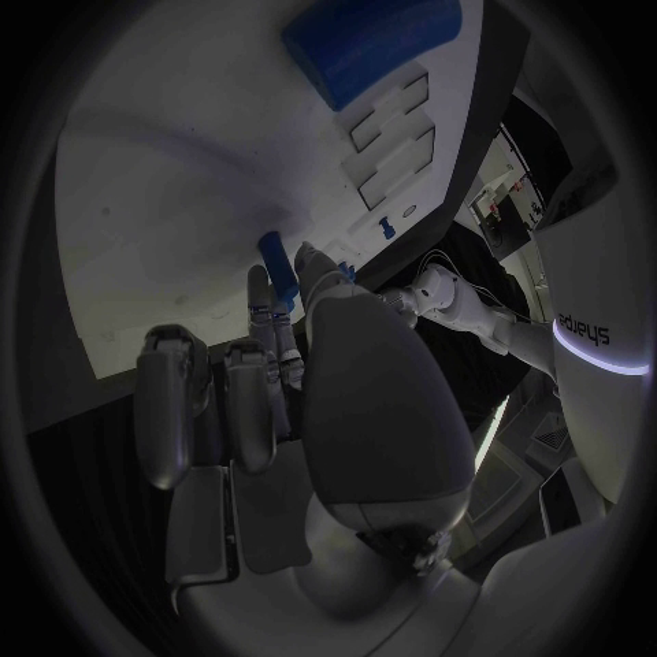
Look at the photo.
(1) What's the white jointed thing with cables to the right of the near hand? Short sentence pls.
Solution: It's another robot arm.
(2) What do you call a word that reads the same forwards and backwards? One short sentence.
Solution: It's called a palindrome.
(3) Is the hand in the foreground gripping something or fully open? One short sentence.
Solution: It looks partly closed, with the fingertips pinched around a small blue piece.
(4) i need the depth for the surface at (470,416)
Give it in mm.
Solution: ~1152 mm
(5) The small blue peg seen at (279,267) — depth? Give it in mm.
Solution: ~110 mm
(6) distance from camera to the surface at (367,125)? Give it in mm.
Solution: ~75 mm
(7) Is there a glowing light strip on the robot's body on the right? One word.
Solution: Yes
